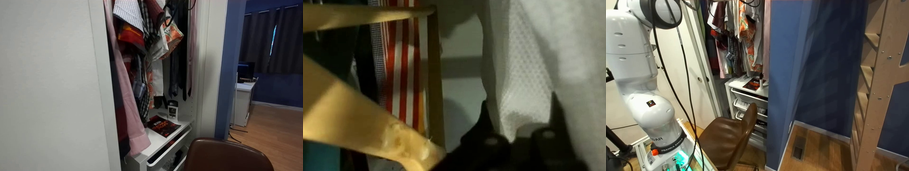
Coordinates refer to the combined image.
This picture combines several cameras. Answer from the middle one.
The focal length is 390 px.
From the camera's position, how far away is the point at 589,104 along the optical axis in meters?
0.102

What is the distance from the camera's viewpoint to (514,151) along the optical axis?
124 mm

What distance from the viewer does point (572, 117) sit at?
10.6 centimetres

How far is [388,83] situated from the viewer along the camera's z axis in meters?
0.434

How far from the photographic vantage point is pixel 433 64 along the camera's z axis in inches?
18.21

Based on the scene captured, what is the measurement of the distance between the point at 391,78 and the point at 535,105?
0.280m

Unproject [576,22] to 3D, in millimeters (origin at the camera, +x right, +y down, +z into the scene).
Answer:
(33, -17, 101)

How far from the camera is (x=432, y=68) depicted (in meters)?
0.463

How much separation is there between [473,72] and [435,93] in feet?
0.368

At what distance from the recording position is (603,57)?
0.327ft

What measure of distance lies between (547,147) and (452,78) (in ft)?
1.477

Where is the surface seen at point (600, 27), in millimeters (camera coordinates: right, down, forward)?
(39, -15, 99)

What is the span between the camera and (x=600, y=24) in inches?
3.88

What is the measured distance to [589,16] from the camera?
0.099m

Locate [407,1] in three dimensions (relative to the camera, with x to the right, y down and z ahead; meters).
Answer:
(-0.053, -0.096, 0.450)
